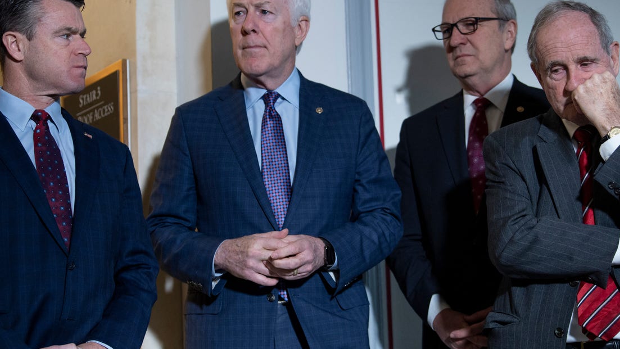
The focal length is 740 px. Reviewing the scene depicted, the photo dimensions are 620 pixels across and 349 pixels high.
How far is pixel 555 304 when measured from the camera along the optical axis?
2.28m

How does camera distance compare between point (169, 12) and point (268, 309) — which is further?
point (169, 12)

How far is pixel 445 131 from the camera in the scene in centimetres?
322

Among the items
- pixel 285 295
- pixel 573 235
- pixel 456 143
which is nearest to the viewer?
pixel 573 235

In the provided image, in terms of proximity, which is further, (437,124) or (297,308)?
(437,124)

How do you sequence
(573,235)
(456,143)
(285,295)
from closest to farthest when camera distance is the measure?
(573,235)
(285,295)
(456,143)

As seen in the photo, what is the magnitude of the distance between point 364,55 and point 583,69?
150 cm

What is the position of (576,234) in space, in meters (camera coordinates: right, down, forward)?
(0.80, 0.18, 2.24)

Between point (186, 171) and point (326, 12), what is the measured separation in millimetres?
1327

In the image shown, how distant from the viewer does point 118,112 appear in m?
3.58

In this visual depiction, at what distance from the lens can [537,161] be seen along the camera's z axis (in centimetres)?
248

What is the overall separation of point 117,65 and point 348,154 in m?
1.38

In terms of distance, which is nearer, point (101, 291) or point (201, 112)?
point (101, 291)

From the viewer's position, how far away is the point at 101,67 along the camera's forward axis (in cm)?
396

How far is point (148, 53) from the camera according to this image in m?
3.61

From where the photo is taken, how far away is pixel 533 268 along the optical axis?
228 cm

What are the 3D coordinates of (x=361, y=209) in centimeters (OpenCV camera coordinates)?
(20, 14, 285)

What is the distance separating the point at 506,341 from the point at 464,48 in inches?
56.5

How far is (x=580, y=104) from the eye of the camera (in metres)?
2.31

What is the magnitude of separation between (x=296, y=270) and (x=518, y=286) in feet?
2.38

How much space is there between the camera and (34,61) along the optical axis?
2.35 meters

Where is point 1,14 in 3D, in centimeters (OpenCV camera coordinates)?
(-99, -51, 239)

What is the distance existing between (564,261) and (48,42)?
1.74 m
